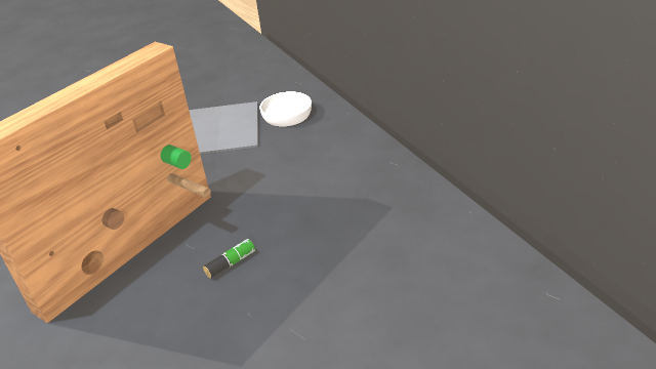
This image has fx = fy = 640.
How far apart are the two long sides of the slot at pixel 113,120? about 0.3 inches
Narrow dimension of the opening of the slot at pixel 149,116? about 0.6 inches
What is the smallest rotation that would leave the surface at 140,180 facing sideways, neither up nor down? about 0°
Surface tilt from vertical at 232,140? about 90°
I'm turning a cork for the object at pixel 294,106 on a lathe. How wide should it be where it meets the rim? about 2.4 inches
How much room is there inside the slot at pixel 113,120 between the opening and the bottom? about 0.3 inches
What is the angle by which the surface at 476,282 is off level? about 0°
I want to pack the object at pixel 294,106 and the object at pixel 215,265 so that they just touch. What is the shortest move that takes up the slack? about 8.5 inches
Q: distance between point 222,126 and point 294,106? about 3.8 inches
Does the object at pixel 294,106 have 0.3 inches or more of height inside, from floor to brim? yep
